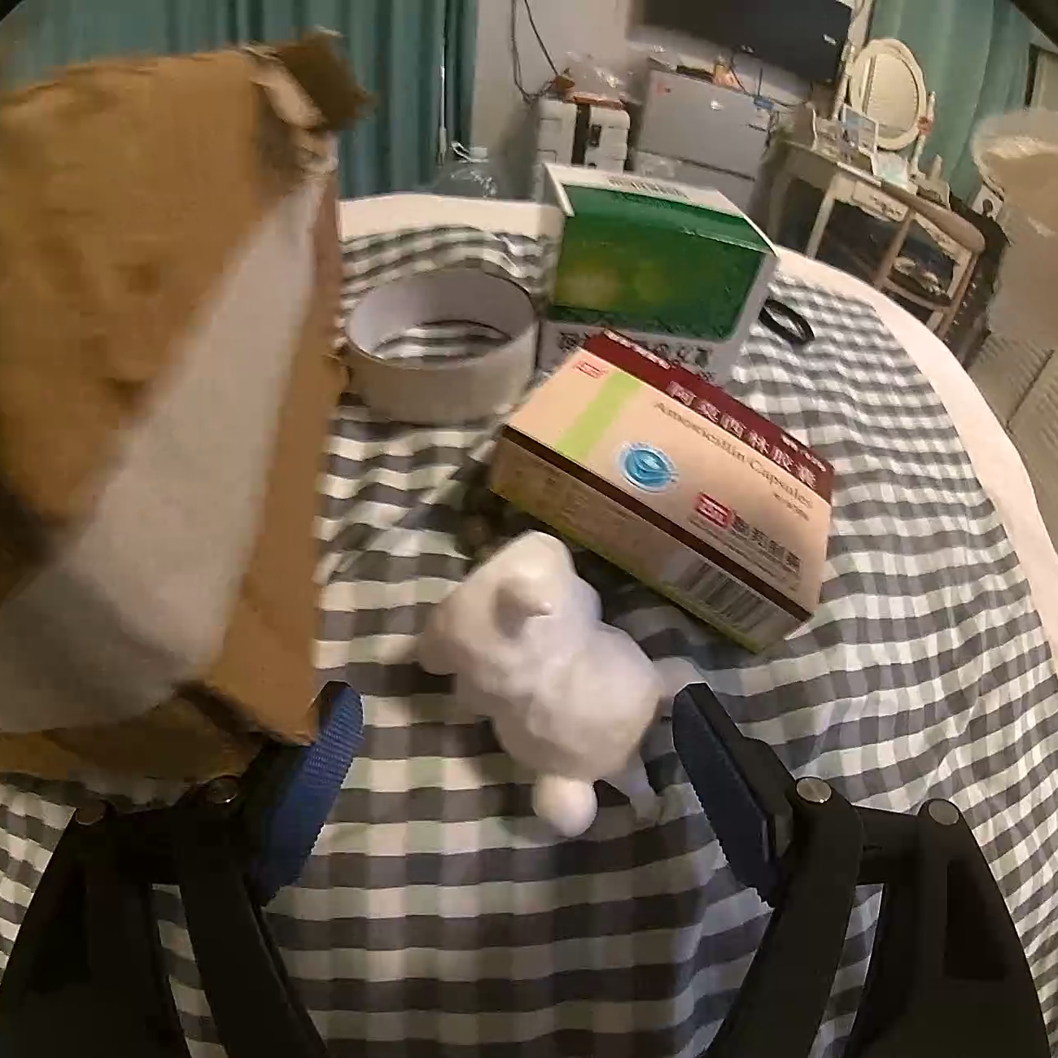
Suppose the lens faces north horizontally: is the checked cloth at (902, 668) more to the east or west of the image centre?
east
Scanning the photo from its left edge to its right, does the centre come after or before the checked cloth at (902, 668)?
before
